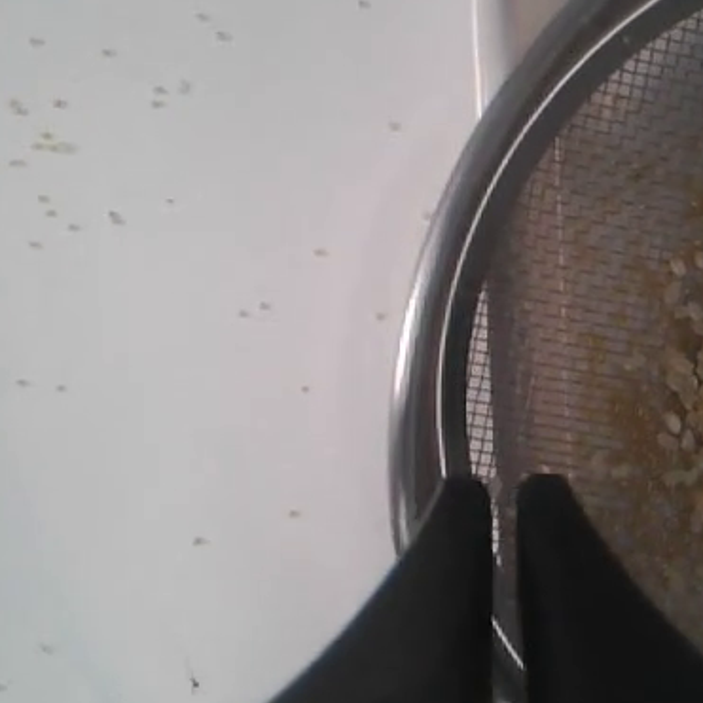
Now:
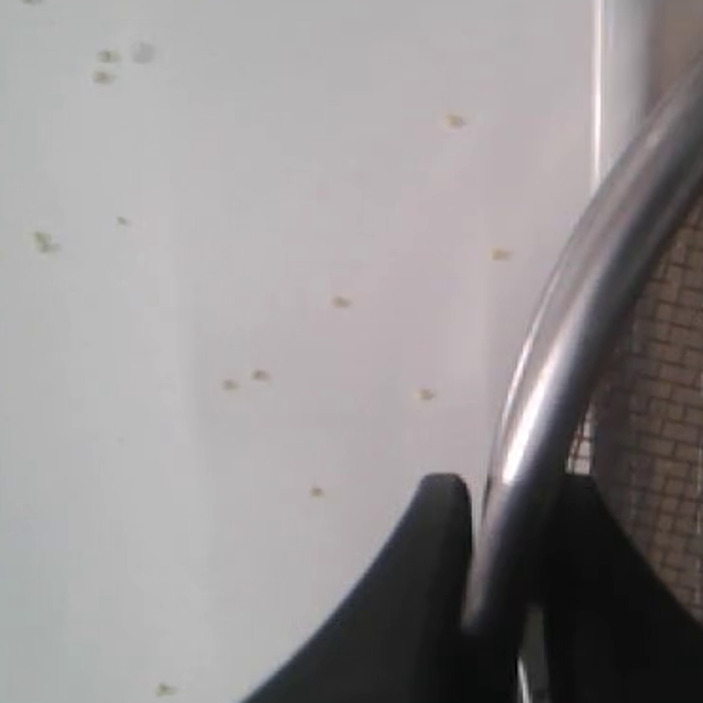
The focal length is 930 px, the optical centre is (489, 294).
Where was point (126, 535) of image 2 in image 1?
[169, 425]
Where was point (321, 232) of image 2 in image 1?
[305, 205]
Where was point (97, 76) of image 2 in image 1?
[152, 104]
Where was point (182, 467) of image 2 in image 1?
[210, 374]
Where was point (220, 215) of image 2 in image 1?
[236, 196]
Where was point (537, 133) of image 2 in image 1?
[449, 135]
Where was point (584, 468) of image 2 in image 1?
[486, 351]
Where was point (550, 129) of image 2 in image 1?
[458, 132]
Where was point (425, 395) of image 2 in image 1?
[379, 317]
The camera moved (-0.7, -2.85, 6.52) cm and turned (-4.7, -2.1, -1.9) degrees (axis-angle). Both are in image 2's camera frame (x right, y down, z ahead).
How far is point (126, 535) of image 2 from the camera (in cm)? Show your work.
In image 1: (169, 425)
Lens distortion: small
Corrected for the turn = (169, 425) rotated by (4.7, 2.1, 1.9) degrees = (206, 337)
Disparity in y = 337 - 535 = -198 px
Pixels from centre = 337 - 294 = 43 px
Depth = (focal length × move down - pixels from centre × move ahead) / disparity = (930 × (-2.85) - 43 × 6.52) / (-198) = (-2650.5 - 280.36) / (-198) = -2930.86 / (-198) = 14.8 cm
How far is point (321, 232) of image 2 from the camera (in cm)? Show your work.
In image 1: (305, 205)
Lens distortion: small
Corrected for the turn = (305, 205) rotated by (4.7, 2.1, 1.9) degrees = (343, 123)
Disparity in y = 123 - 232 = -109 px
Pixels from centre = 123 - 294 = -171 px
Depth = (focal length × move down - pixels from centre × move ahead) / disparity = (930 × (-2.85) - (-171) × 6.52) / (-109) = (-2650.5 - (-1114.92)) / (-109) = -1535.58 / (-109) = 14.1 cm
